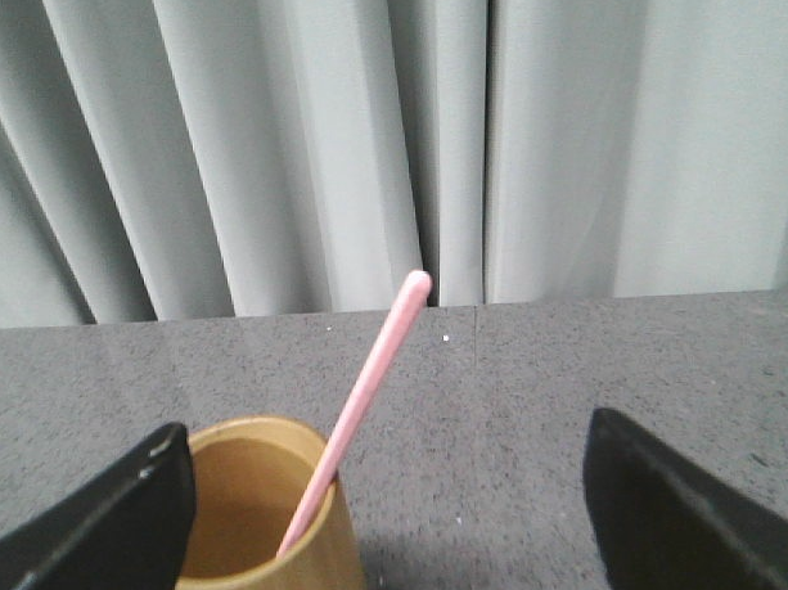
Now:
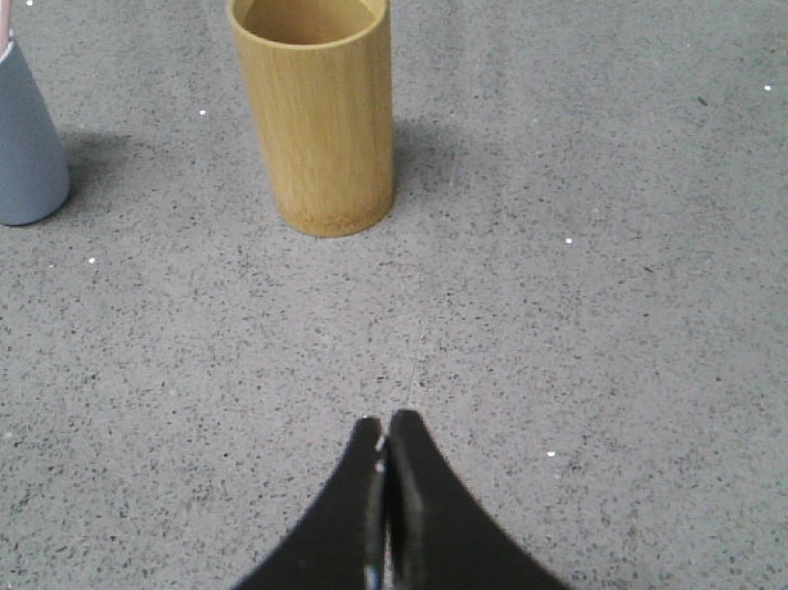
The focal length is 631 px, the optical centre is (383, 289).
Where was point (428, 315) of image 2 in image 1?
out of view
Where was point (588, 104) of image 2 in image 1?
hidden
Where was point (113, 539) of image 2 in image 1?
out of view
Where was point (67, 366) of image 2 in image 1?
out of view
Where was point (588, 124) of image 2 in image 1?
hidden
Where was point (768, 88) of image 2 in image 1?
out of view
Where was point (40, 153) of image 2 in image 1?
out of view
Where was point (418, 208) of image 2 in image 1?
out of view
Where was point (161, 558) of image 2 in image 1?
out of view
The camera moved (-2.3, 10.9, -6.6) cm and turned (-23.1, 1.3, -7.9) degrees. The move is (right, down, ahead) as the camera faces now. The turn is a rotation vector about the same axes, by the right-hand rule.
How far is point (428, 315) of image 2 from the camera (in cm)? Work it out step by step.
In image 1: out of view, so can't triangulate
Depth ≈ 35.6 cm
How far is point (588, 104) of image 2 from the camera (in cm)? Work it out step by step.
In image 1: hidden, so can't triangulate
Depth ≈ 46.8 cm
